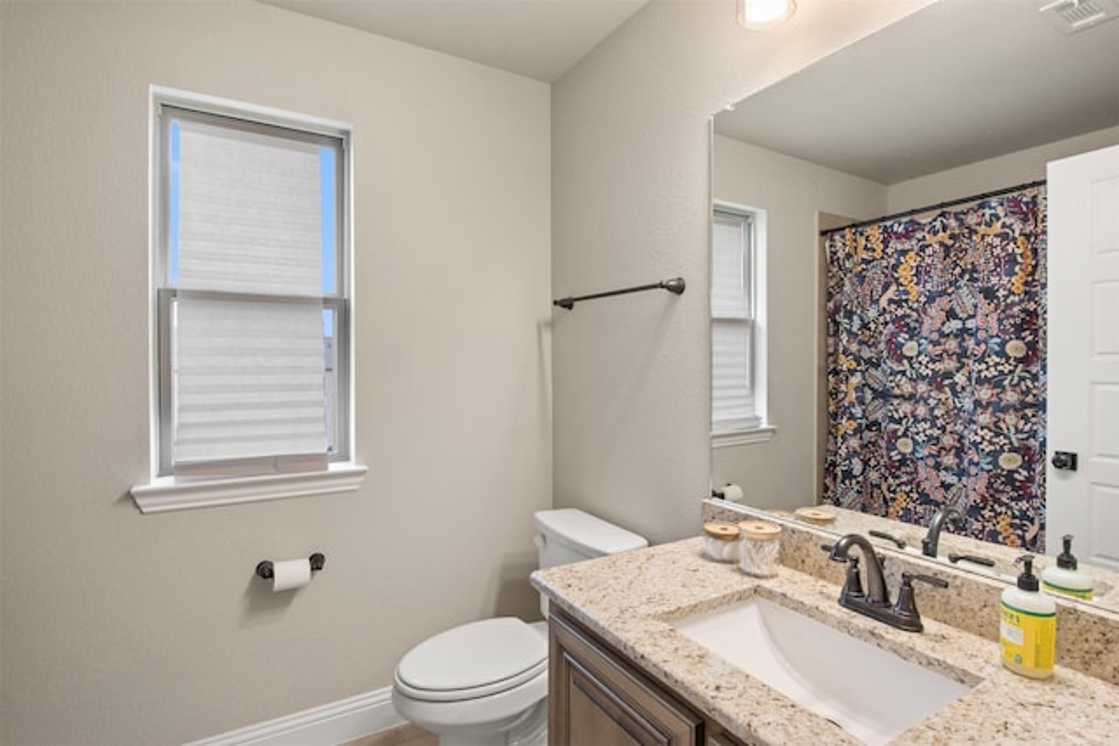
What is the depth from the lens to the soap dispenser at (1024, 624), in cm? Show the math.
Edge pixels: (1028, 555), (1028, 678)
Physical span across the line of sight ≈ 19.2 cm
Span in the image = 678 − 555 = 123 px
Focal length ≈ 550 px
Depth = focal length × physical span / span in the image = 550 × 19.2 / 123 = 85.9 cm
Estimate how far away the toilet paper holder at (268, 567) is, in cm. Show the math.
Edge pixels: (254, 572), (325, 561)
Physical span across the line of sight ≈ 24.1 cm
Span in the image = √((325 − 254)² + (572 − 561)²) = 72 px
Depth = focal length × physical span / span in the image = 550 × 24.1 / 72 = 184.1 cm
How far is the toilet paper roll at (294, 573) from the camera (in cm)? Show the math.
Edge pixels: (273, 575), (312, 575)
Physical span across the line of sight ≈ 12.8 cm
Span in the image = 312 − 273 = 39 px
Depth = focal length × physical span / span in the image = 550 × 12.8 / 39 = 180.5 cm
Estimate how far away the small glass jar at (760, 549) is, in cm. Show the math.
Edge pixels: (759, 520), (759, 578)
Physical span across the line of sight ≈ 13.4 cm
Span in the image = 578 − 520 = 58 px
Depth = focal length × physical span / span in the image = 550 × 13.4 / 58 = 127.1 cm
